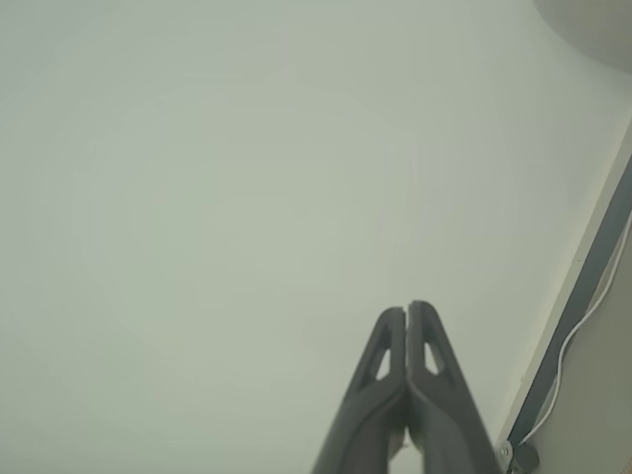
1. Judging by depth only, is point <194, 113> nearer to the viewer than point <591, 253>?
Yes.
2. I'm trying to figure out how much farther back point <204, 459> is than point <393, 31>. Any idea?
Just about 34.8 cm.
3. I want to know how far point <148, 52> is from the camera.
I'd say 56.5 cm.
